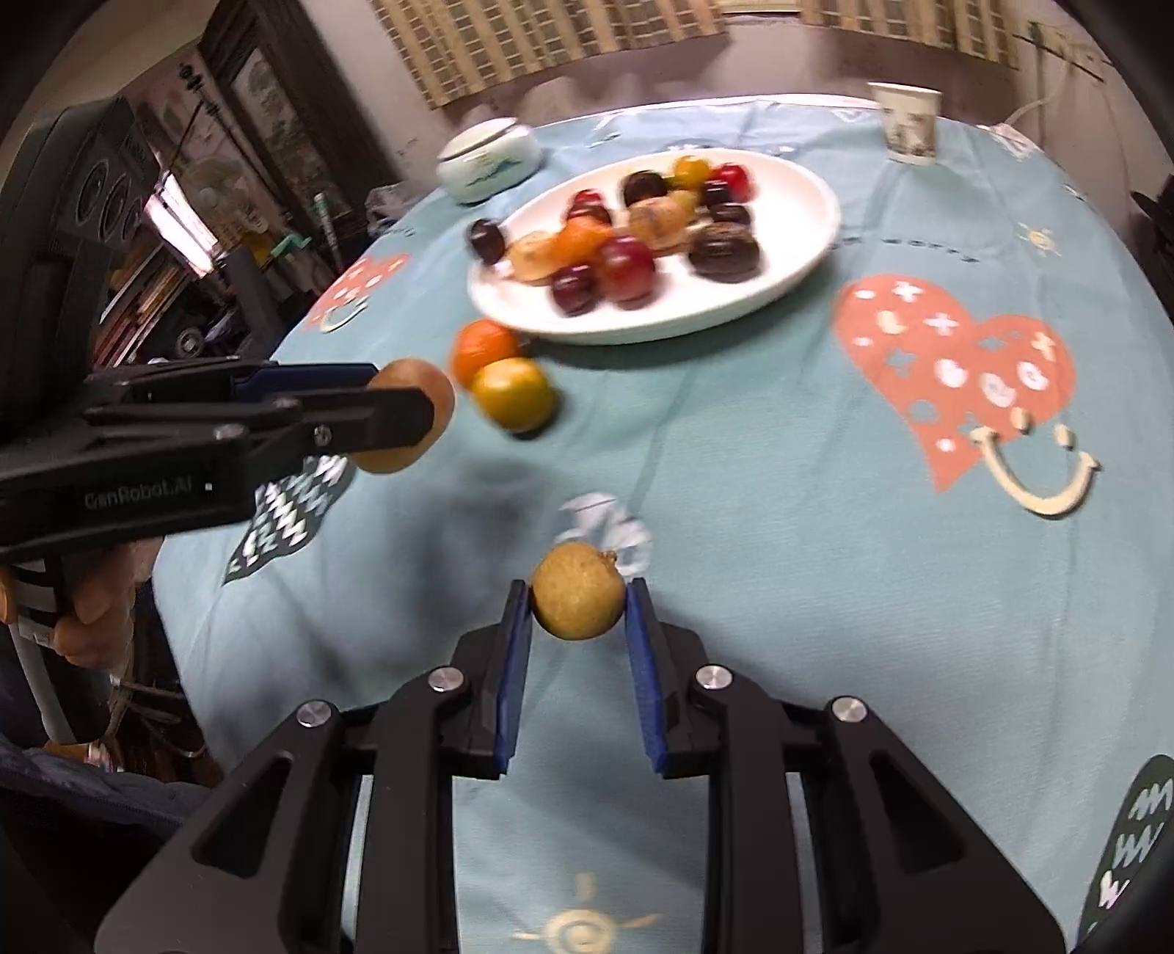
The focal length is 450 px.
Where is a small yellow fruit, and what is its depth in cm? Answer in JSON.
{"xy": [577, 584], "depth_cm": 11.5}
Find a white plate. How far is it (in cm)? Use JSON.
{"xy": [792, 207], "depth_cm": 24.4}
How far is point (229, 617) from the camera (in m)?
0.25
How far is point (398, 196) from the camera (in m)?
0.99
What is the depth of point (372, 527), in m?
0.24
